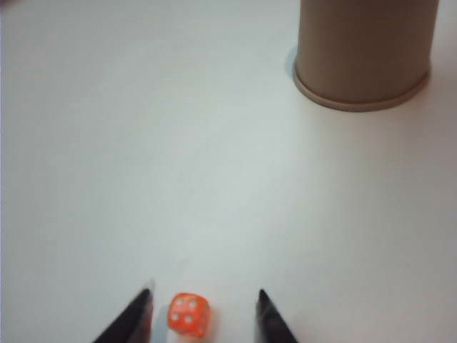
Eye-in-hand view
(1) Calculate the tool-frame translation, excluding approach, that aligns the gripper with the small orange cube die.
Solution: left 6 mm / down 14 mm
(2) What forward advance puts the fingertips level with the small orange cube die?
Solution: about 8 mm
